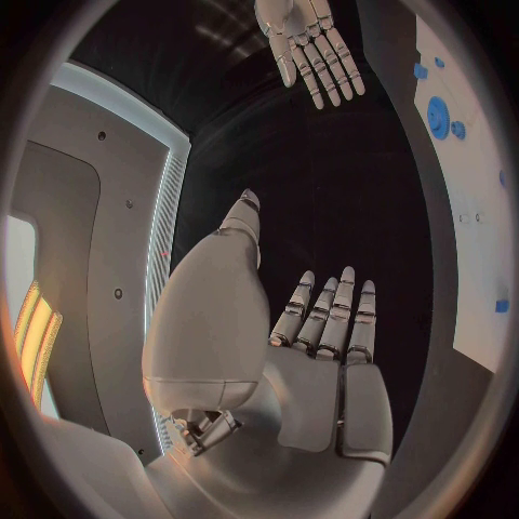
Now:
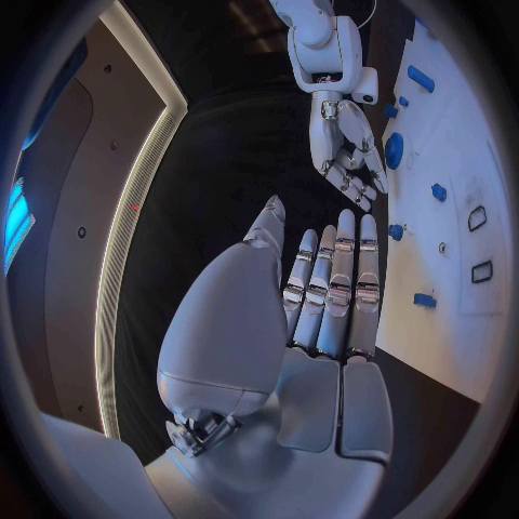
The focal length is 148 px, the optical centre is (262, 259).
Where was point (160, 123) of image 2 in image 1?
[168, 167]
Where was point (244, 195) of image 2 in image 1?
[271, 209]
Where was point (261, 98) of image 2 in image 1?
[259, 104]
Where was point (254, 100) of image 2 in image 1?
[253, 108]
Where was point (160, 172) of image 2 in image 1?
[180, 212]
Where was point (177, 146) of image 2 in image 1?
[191, 182]
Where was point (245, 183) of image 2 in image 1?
[269, 196]
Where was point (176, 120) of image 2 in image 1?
[183, 158]
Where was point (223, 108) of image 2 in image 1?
[225, 129]
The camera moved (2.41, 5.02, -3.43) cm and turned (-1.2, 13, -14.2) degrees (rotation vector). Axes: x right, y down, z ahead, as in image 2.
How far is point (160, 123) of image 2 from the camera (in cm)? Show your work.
Same point in image 1: (168, 167)
Lens distortion: too large to triangulate
Estimated depth ≈ 92.3 cm
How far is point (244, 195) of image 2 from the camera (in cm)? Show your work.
Same point in image 1: (271, 209)
Lens distortion: too large to triangulate
Estimated depth ≈ 66.0 cm
